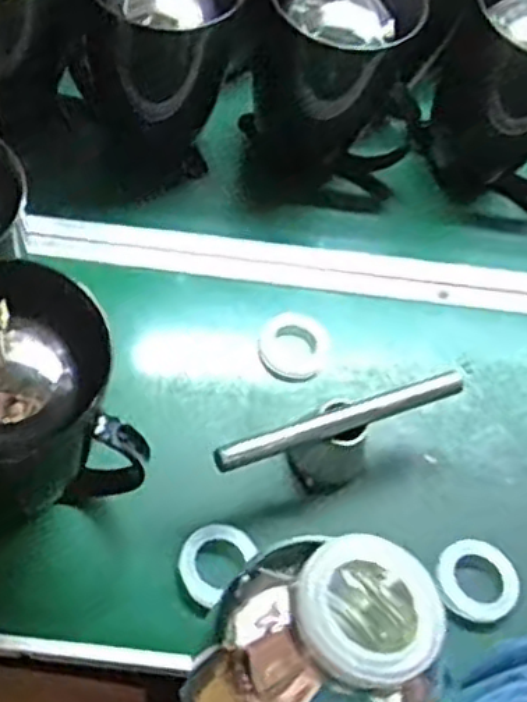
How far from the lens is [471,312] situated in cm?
80.8

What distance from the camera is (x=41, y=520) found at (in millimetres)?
646

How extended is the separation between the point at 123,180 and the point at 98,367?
1.273 ft

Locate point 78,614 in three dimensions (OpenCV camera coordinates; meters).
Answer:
(-0.133, 0.188, 0.623)

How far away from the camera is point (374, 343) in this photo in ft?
2.563

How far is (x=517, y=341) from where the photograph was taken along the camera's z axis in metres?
0.804

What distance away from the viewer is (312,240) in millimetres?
928

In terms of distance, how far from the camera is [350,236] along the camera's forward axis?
913 mm

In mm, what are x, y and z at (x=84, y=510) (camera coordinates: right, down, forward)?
(-137, 121, 660)

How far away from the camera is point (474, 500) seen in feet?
2.433

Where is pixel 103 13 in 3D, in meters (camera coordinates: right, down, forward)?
(-0.135, -0.285, 0.716)

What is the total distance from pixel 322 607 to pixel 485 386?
1.483 feet

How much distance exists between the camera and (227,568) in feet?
2.129

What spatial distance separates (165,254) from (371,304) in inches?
7.36

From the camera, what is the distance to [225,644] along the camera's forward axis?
0.410 m
